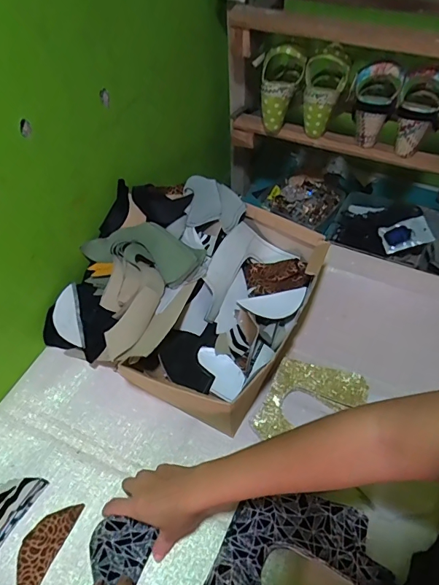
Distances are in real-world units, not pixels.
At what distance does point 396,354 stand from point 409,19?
60.1cm

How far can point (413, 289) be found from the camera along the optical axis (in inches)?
28.42

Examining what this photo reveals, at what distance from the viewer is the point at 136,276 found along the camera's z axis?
628mm

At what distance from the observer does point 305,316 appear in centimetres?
71.0

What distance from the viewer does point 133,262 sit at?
635 millimetres

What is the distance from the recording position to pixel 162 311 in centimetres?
63.6

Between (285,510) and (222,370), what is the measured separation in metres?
0.202

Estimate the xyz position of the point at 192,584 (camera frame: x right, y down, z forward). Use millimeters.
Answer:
(-30, 331, 474)

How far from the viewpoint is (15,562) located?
489 millimetres

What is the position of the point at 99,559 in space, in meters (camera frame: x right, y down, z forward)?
(-0.138, 0.308, 0.484)

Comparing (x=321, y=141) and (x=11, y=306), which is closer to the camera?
(x=11, y=306)

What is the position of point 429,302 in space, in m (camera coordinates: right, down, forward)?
(0.355, 0.017, 0.709)

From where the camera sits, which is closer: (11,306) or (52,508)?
(52,508)

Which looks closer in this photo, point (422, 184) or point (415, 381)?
point (415, 381)

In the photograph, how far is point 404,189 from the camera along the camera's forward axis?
3.759 feet

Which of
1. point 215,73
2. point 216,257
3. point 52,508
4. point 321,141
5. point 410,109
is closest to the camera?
point 52,508

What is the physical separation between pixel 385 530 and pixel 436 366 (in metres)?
0.267

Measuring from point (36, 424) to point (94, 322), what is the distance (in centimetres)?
16.5

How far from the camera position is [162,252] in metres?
0.670

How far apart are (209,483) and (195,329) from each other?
264 millimetres

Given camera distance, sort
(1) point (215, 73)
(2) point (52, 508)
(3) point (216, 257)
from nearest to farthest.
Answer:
(2) point (52, 508)
(3) point (216, 257)
(1) point (215, 73)

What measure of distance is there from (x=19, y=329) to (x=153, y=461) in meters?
0.275

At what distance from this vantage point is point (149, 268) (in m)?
0.653
